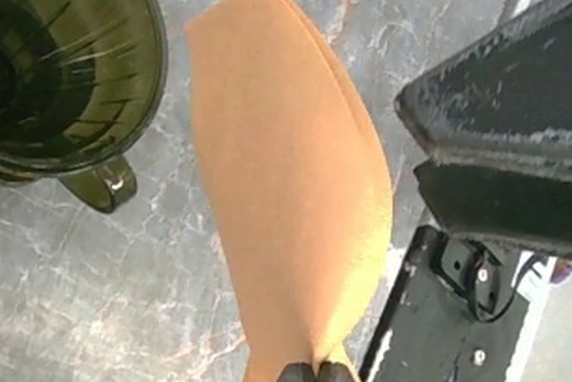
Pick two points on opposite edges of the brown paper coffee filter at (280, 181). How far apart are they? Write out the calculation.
Physical size: about 3.4 cm
Edge pixels: (208, 197), (383, 160)
Size in the image = sqrt((383 - 208)^2 + (197 - 160)^2) = 179 px
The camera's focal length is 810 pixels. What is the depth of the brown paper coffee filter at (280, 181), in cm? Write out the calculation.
Distance from the camera = focal length * physical size / size in the image = 810 * 3.4 / 179 = 15.4 cm
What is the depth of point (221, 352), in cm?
42.6
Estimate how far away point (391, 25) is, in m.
0.519
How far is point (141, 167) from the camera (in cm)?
40.2
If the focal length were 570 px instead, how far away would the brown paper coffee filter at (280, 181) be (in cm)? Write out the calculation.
Distance from the camera = focal length * physical size / size in the image = 570 * 3.4 / 179 = 10.8 cm
